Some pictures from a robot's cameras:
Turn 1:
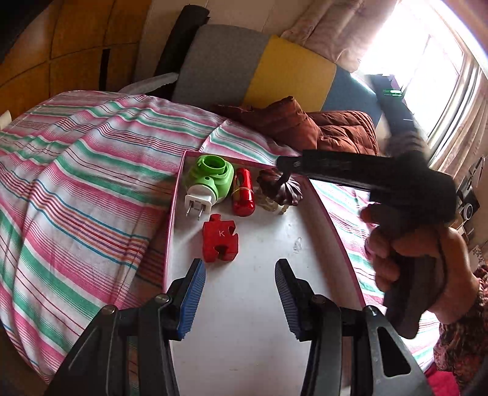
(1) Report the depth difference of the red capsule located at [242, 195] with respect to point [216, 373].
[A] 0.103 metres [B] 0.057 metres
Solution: A
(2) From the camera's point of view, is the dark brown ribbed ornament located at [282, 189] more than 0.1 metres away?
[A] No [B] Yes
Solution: B
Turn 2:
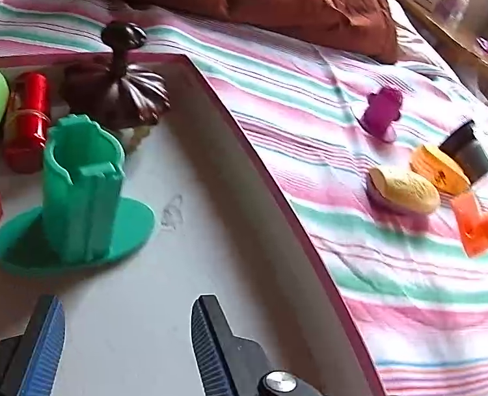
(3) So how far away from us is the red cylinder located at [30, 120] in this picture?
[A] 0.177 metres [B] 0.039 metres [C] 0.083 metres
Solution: A
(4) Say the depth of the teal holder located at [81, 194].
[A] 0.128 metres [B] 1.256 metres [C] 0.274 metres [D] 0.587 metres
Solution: A
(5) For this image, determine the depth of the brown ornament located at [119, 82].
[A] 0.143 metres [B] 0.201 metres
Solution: B
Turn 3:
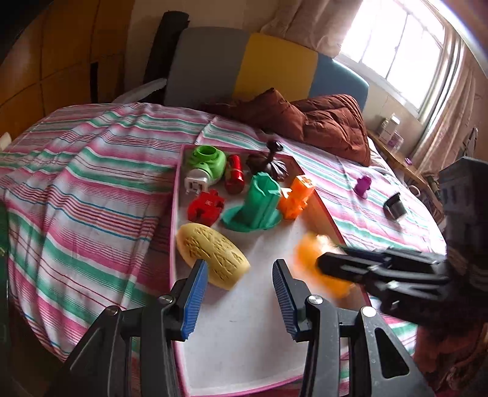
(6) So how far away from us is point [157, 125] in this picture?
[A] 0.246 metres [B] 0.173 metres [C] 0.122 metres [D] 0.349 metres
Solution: D
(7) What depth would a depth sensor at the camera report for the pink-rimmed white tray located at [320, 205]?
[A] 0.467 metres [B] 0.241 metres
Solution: B
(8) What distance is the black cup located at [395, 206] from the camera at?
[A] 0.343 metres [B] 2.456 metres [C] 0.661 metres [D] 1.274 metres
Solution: A
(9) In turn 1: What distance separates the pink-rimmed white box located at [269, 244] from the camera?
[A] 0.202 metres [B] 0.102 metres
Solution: A
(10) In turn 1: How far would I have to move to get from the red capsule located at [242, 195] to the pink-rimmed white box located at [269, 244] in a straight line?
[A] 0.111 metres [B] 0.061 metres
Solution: B
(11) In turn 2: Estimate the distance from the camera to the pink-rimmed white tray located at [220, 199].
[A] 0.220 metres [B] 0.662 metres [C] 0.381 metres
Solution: A
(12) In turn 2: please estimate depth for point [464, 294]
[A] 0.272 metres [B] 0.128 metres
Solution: A
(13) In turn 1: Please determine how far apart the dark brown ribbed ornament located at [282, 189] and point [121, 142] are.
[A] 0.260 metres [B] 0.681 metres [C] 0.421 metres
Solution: A
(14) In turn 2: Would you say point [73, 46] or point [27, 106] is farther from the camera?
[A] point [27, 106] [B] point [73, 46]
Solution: B
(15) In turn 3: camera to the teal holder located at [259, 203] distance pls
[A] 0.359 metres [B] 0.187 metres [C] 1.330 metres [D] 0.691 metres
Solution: B
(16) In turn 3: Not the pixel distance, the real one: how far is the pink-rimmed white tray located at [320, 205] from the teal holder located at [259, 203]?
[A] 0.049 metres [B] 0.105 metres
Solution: B
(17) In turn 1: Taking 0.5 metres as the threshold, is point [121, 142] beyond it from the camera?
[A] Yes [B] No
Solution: B
